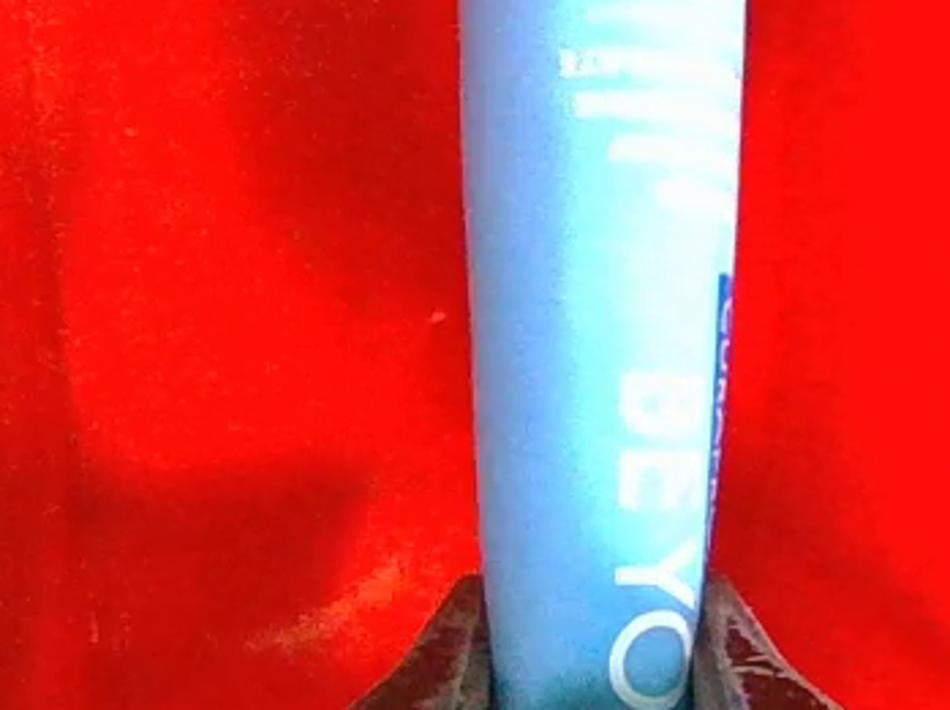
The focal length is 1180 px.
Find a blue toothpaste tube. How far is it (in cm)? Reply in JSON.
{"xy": [600, 202], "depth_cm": 10.5}
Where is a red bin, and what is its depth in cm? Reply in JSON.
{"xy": [83, 286], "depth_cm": 14.6}
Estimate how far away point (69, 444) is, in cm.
14.8
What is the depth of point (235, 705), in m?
0.165
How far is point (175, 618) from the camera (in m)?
0.159
